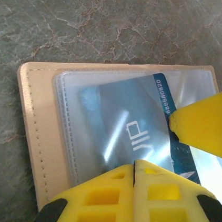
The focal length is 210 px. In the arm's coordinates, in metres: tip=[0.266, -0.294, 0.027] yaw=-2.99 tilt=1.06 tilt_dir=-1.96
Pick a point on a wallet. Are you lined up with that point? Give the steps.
Wallet: pixel (34, 127)
Spot straight below the gripper: (114, 173)
Offset right in the picture ≈ -0.043 m
Offset up in the picture ≈ 0.016 m
Picture right, in the arm's axes = (cos(yaw), sin(yaw)) = (cos(-2.99), sin(-2.99)) = (-0.989, -0.151)
Picture up, in the arm's axes = (-sin(yaw), cos(yaw)) = (0.151, -0.989)
Move = offset right * picture right + offset up * picture up = -0.043 * (-0.989, -0.151) + 0.016 * (0.151, -0.989) = (0.045, -0.009) m
Goal = tip + move = (0.266, -0.294) + (0.045, -0.009) = (0.311, -0.303) m
Length of the move = sqrt(0.045^2 + (-0.009)^2) = 0.046 m
Lined up (within 0.02 m)? 0.046 >= 0.02, so no
